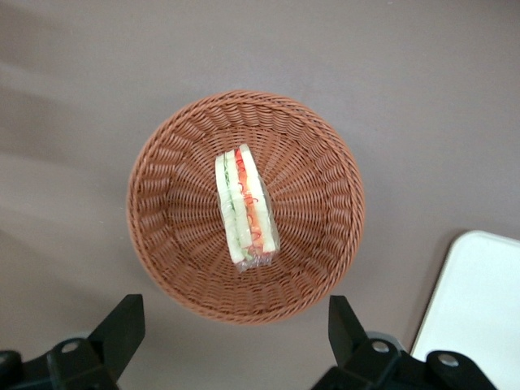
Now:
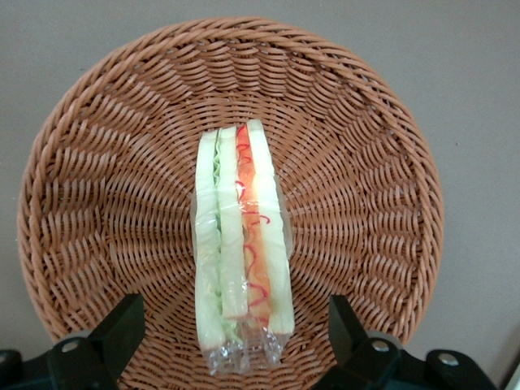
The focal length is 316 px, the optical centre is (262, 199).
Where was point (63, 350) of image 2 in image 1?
on the gripper
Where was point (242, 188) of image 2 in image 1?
[242, 185]
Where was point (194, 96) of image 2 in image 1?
[207, 135]
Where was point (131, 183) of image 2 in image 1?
[180, 193]
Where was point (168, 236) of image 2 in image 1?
[207, 219]
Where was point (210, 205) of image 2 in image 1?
[227, 197]
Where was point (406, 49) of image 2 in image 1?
[331, 77]
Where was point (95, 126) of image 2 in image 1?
[156, 165]
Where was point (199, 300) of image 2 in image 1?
[229, 242]
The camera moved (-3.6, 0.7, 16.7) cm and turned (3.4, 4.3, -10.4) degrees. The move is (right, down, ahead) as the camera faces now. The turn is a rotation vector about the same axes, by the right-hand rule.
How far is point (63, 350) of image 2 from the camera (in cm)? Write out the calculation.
Same point in image 1: it moves with the camera, so can't triangulate
Estimated depth ≈ 10.1 cm
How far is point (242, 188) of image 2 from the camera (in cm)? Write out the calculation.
Same point in image 1: (242, 185)
Lens distortion: small
With the camera's turn undone = (242, 185) rotated by (-3.4, -4.3, 10.4) degrees = (219, 198)
Disparity in x = 219 − 242 = -23 px
Pixels from centre = 219 − 262 = -43 px
Depth = (focal length × move right − pixels from centre × move ahead) ÷ disparity = (316 × (-3.6) − (-43) × 16.7) ÷ (-23) = (-1137.6 − (-718.1)) ÷ (-23) = -419.5 ÷ (-23) = 18.2 cm
